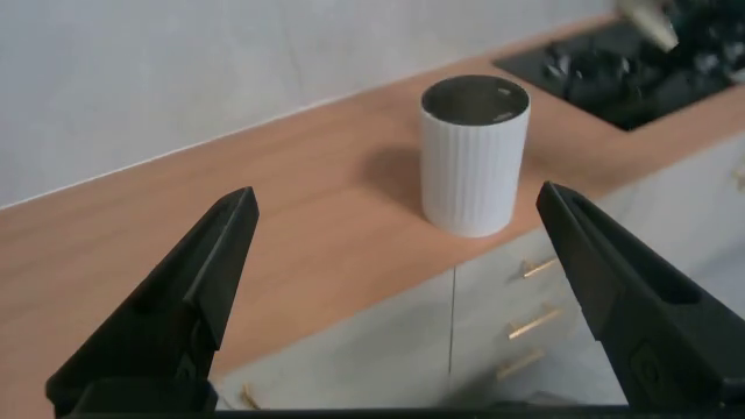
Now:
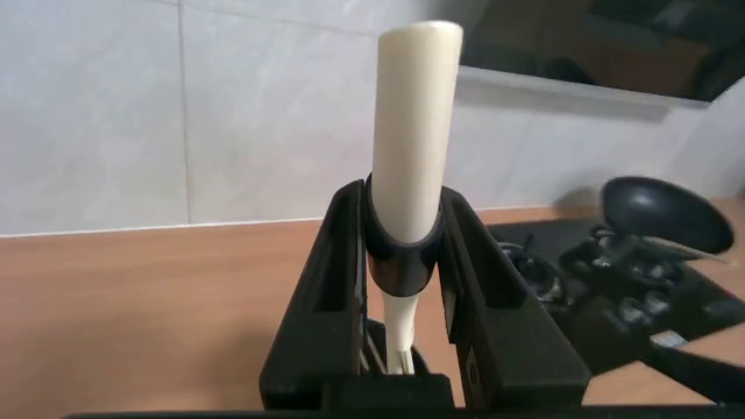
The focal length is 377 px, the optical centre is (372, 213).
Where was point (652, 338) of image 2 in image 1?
[733, 75]
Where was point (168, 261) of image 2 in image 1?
[308, 129]
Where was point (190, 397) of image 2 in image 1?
[366, 188]
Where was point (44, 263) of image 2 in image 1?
[234, 151]
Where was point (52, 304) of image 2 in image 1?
[254, 167]
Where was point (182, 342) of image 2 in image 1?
[344, 165]
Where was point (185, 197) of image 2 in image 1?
[298, 87]
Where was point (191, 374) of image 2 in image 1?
[360, 178]
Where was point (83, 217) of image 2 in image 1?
[237, 123]
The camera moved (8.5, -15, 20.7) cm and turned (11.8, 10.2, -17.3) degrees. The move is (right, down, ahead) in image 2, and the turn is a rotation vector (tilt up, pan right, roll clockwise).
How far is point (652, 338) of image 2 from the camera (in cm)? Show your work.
In image 1: (733, 75)
Lens distortion: small
Without the rotation = (733, 75) rotated by (-11.8, -10.2, 17.3) degrees = (626, 255)
Parallax in y = 255 - 338 = -83 px
Pixels from centre = 255 - 213 = 42 px
Depth = (focal length · move down - pixels from centre · move ahead) / parallax = (377 · (-15) - 42 · 20.7) / (-83) = (-5655 - 869.4) / (-83) = -6524.4 / (-83) = 78.6 cm
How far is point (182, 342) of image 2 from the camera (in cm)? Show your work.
In image 1: (344, 165)
Lens distortion: small
Without the rotation = (344, 165) rotated by (-11.8, -10.2, 17.3) degrees = (280, 225)
Parallax in y = 225 - 342 = -117 px
Pixels from centre = 225 - 213 = 12 px
Depth = (focal length · move down - pixels from centre · move ahead) / parallax = (377 · (-15) - 12 · 20.7) / (-117) = (-5655 - 248.4) / (-117) = -5903.4 / (-117) = 50.5 cm
